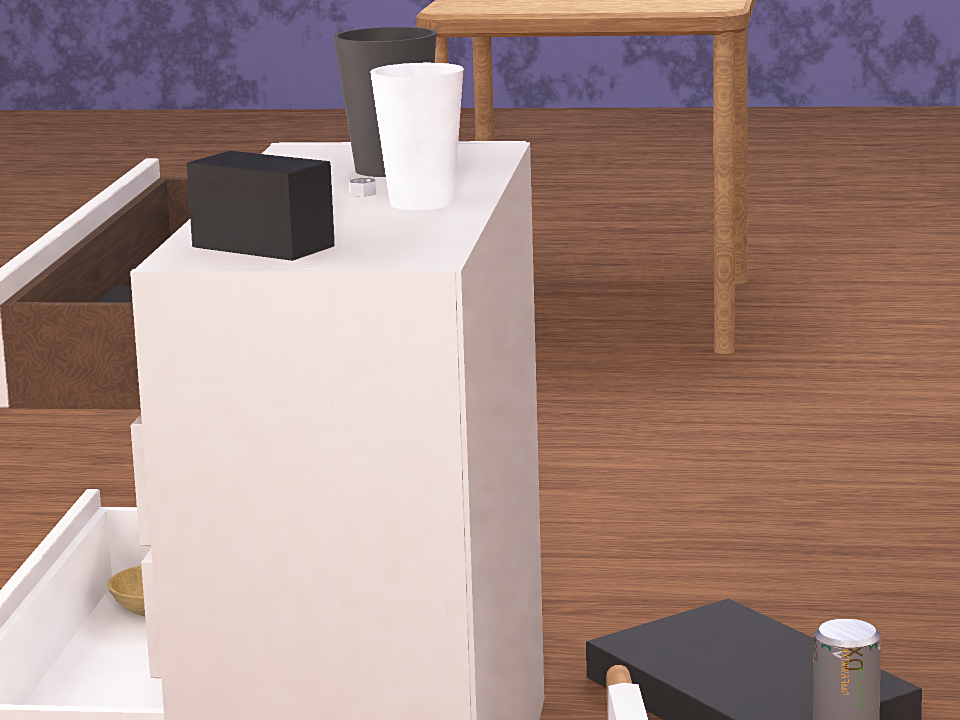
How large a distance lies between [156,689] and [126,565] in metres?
0.238

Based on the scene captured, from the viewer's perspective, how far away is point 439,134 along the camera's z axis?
1.656m

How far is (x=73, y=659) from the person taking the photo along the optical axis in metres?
1.893

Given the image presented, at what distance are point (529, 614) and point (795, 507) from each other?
661 millimetres

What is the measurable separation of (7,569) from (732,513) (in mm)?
776

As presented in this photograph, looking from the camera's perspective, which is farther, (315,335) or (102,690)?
(102,690)

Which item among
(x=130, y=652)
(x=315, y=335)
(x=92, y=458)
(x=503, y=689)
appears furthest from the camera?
(x=92, y=458)

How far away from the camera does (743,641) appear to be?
2.069 m

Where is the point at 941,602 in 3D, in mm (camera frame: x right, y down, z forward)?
(449, 236, 2237)

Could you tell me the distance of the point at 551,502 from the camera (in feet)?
8.361

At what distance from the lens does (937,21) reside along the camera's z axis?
4.793 m

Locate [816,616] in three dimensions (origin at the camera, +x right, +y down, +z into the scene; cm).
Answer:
(32.4, 24.7, 221.3)

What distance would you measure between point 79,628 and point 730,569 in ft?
2.324

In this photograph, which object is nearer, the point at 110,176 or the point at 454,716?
the point at 454,716

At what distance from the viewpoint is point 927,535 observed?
2.414 m

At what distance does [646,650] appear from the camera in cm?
205.7

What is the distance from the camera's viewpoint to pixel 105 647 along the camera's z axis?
6.283 feet

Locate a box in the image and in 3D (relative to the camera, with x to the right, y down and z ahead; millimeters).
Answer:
[261, 204], at (-146, -104, 1535)
